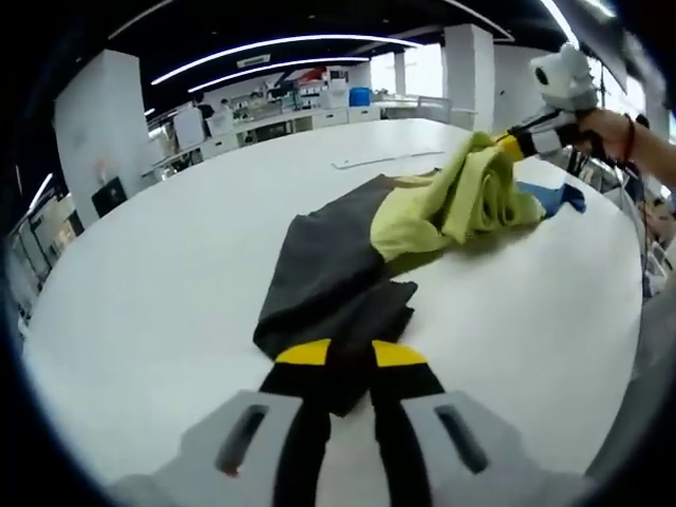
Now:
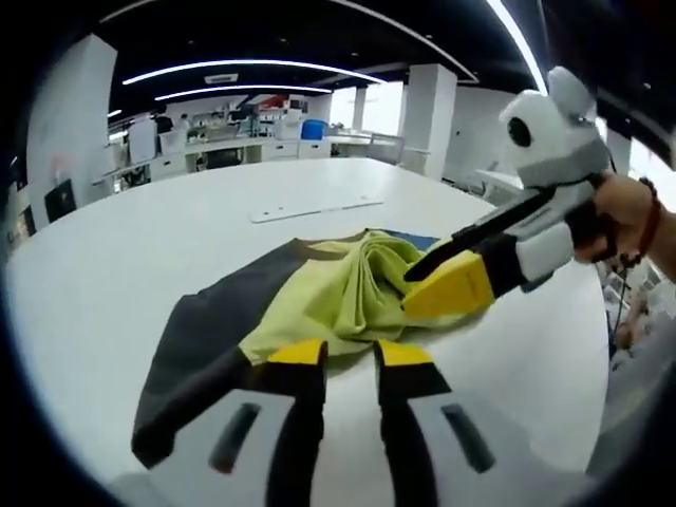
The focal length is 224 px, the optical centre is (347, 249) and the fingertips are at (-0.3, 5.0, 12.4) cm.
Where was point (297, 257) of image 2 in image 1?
[385, 187]
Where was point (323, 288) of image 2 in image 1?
[424, 198]
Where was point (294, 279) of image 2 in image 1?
[388, 200]
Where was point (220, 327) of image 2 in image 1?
[340, 233]
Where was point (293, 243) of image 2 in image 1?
[379, 178]
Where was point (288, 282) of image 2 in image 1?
[385, 202]
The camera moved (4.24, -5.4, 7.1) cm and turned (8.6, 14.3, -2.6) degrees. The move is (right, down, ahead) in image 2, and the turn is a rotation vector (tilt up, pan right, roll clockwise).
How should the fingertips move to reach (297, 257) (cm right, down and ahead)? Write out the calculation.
Match in image 1: (385, 187)
Lens distortion: too large to triangulate
Depth by eye ≈ 27.4 cm
Right of the camera ≈ -6.3 cm
Down from the camera ≈ 1.0 cm
From the fingertips = (right, down, depth) - fingertips = (-6.3, 1.0, 27.4) - (-0.3, 5.0, 12.4) = (-6.0, -4.0, 15.0) cm
Is that point where the fingertips would close? no
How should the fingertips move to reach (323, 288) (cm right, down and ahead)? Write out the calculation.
Match in image 1: (424, 198)
Lens distortion: too large to triangulate
Depth by eye ≈ 17.0 cm
Right of the camera ≈ -1.9 cm
Down from the camera ≈ 3.1 cm
From the fingertips = (right, down, depth) - fingertips = (-1.9, 3.1, 17.0) - (-0.3, 5.0, 12.4) = (-1.6, -1.9, 4.6) cm
Is that point where the fingertips would close? no
